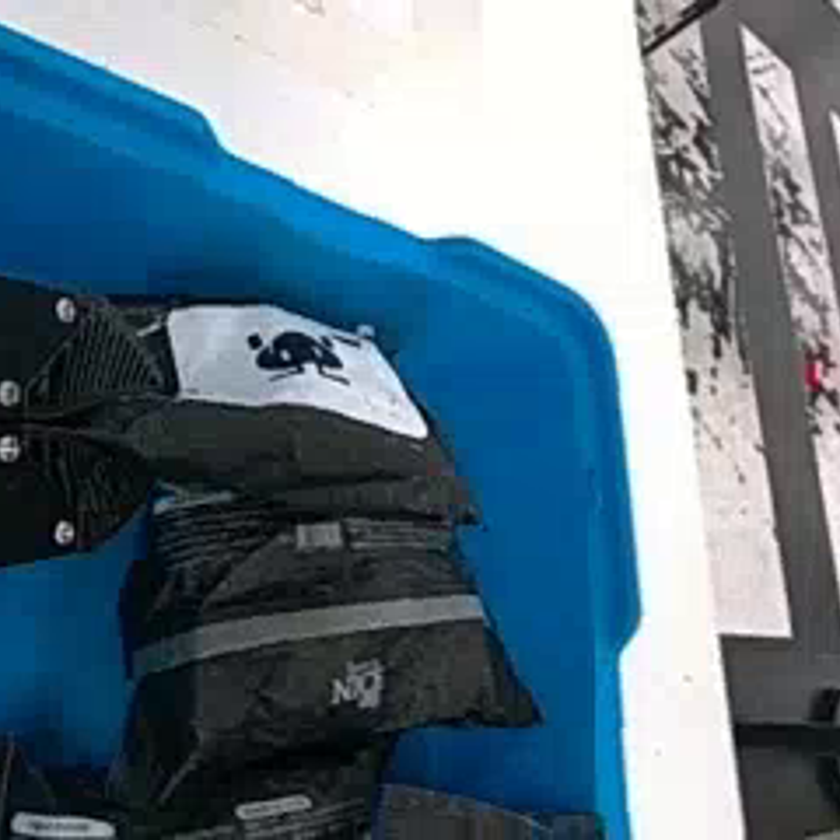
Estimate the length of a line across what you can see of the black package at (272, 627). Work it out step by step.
Actual size ≈ 10.7 cm
Opposite edges: (129, 660), (471, 583)
Apparent size = √((471 − 129)² + (660 − 583)²) = 351 px
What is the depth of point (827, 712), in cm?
195.0
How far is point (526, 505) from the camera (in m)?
0.273
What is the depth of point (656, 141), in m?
2.172
